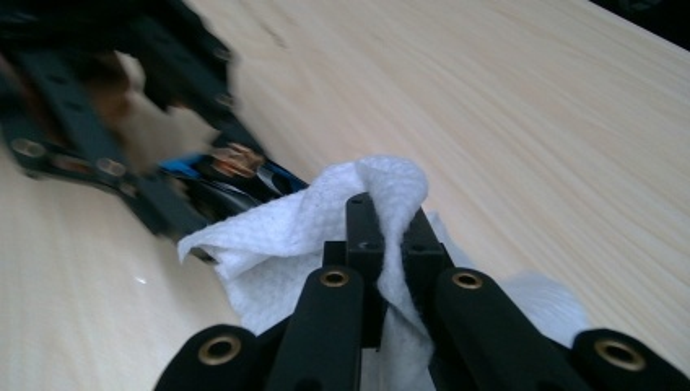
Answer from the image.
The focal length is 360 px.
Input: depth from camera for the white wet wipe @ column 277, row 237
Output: The white wet wipe @ column 277, row 237 sits about 4.0 inches away.
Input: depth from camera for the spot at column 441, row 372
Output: The spot at column 441, row 372 sits about 2.6 inches away.
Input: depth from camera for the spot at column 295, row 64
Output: The spot at column 295, row 64 sits about 11.2 inches away.
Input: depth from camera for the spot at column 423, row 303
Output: The spot at column 423, row 303 sits about 2.9 inches away.
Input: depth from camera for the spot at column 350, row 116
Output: The spot at column 350, row 116 sits about 9.9 inches away.
